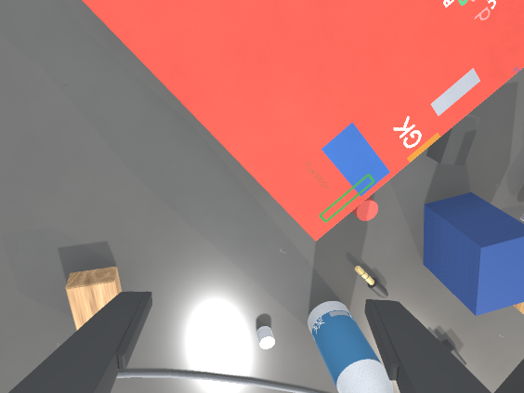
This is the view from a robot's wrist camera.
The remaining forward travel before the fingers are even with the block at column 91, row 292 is 199mm.
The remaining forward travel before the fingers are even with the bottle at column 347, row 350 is 214mm.
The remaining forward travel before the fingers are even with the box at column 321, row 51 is 156mm.
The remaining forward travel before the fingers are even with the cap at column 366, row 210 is 268mm.
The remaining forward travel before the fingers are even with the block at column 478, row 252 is 218mm.
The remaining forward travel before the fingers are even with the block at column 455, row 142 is 270mm.
